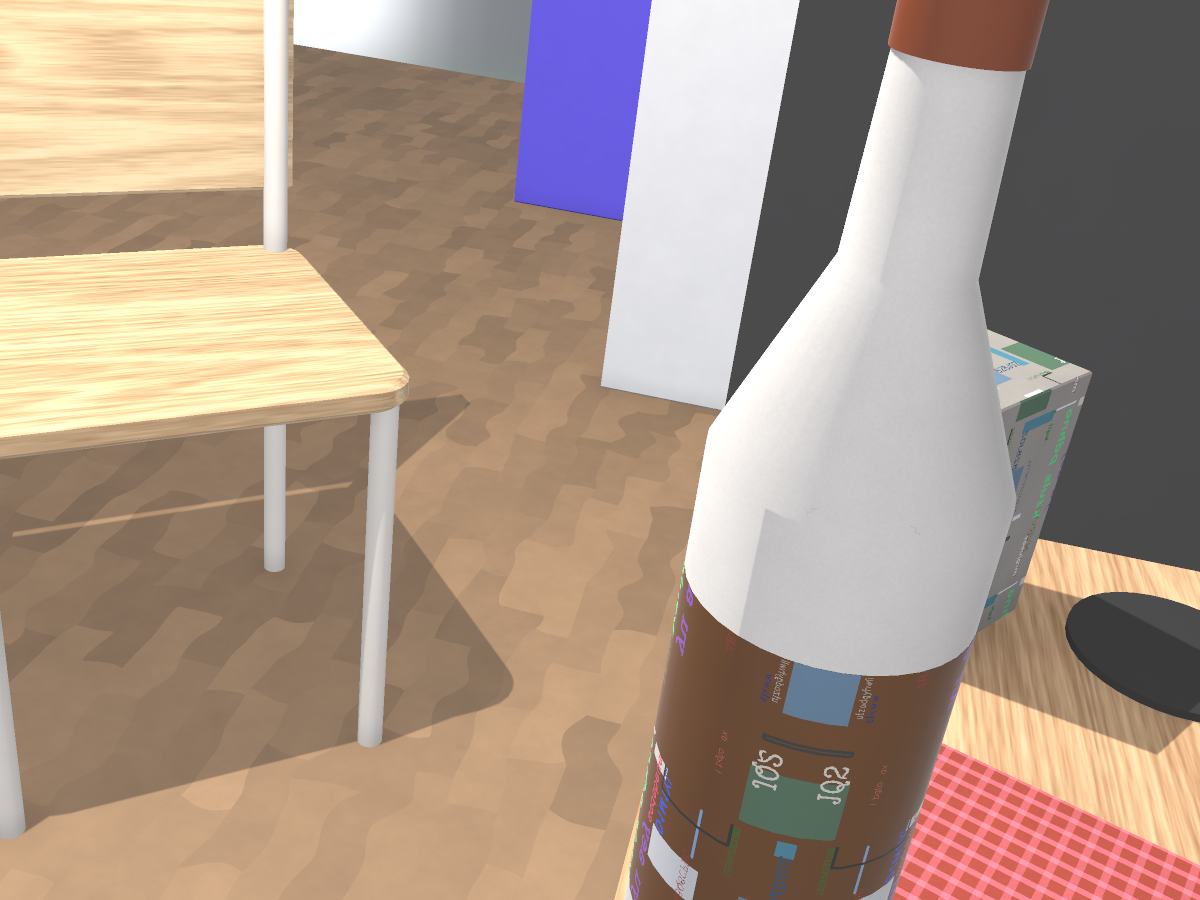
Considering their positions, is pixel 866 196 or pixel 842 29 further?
pixel 842 29

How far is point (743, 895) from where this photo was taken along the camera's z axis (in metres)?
0.331

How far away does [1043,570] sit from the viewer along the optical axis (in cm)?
64.8

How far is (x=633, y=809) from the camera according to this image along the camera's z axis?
1.415 metres

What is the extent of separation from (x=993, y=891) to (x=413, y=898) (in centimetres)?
93.0

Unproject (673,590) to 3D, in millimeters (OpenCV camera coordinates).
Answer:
(105, 201, 1815)

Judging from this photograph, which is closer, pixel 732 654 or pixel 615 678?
pixel 732 654

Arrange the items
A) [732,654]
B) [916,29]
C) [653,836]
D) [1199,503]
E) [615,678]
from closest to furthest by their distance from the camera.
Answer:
[916,29] < [732,654] < [653,836] < [1199,503] < [615,678]

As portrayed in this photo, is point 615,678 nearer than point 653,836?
No

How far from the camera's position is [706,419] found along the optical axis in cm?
233.1

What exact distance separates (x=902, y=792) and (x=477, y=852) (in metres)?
1.084

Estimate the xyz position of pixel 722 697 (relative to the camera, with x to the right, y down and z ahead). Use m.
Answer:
(0.030, 0.061, 0.312)

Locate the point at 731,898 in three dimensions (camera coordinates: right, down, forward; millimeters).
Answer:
(35, 118, 333)

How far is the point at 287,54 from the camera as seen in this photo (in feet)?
4.690

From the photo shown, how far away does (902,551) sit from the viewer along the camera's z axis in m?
0.280

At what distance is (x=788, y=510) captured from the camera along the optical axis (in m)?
0.284

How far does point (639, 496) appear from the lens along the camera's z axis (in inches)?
80.54

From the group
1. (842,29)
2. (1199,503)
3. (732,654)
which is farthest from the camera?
(1199,503)

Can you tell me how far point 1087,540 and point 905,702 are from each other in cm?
47.5

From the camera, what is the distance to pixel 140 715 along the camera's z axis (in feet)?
4.768

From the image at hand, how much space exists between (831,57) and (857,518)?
42.8 cm

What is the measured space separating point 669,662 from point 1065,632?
0.331 m

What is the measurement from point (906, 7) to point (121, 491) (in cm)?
179.3
